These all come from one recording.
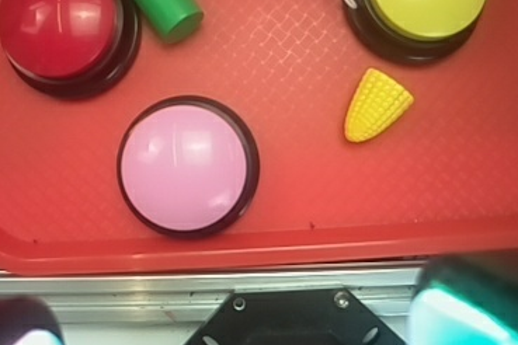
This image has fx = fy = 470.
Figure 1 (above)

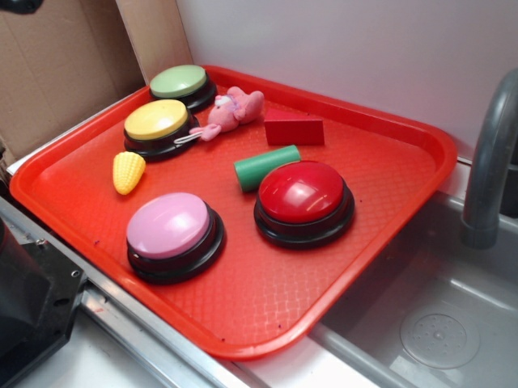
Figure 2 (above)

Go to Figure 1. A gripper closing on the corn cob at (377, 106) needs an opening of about 2.9 centimetres.
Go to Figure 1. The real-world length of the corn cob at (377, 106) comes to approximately 4.4 centimetres.
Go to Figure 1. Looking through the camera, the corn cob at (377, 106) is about 27.3 centimetres away.
